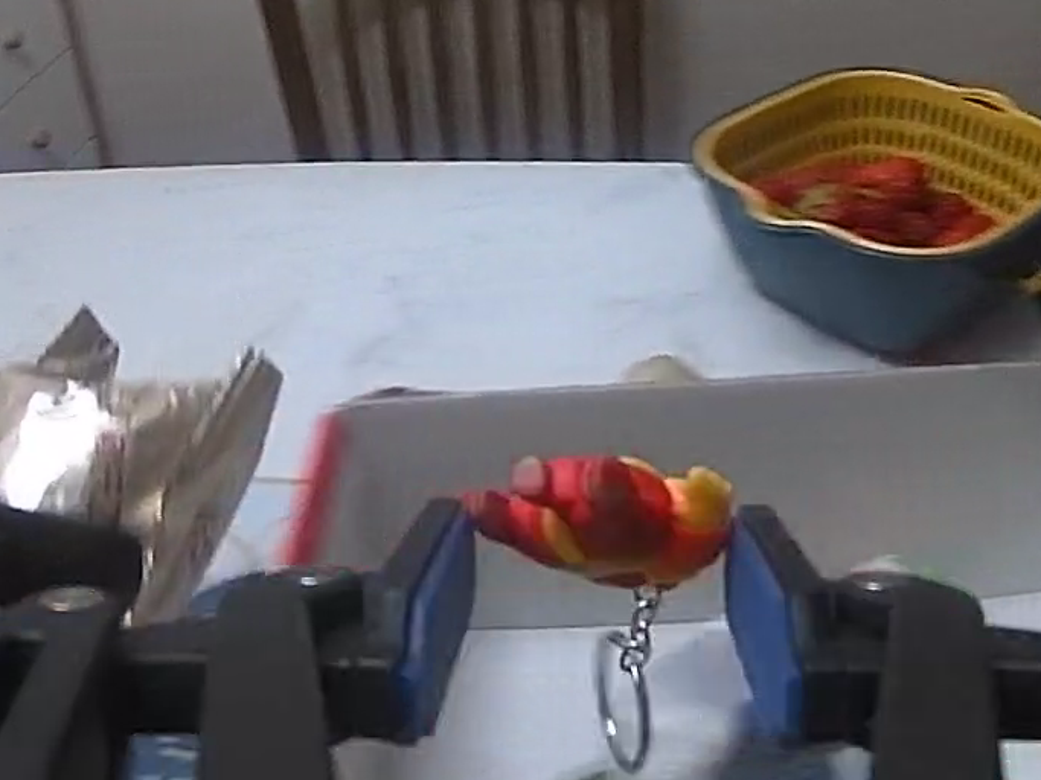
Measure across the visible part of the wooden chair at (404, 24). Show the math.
Actual size ≈ 44.8 cm
Edges: (262, 24), (643, 24)
Size in pixels = 643 - 262 = 381 px
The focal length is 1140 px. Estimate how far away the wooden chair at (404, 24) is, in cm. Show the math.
Depth = focal length * actual size / size in pixels = 1140 * 44.8 / 381 = 134.0 cm
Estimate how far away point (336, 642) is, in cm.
9.5
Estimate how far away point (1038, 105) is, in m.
1.417
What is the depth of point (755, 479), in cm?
37.5
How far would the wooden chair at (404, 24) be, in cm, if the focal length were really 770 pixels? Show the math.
Depth = focal length * actual size / size in pixels = 770 * 44.8 / 381 = 90.5 cm
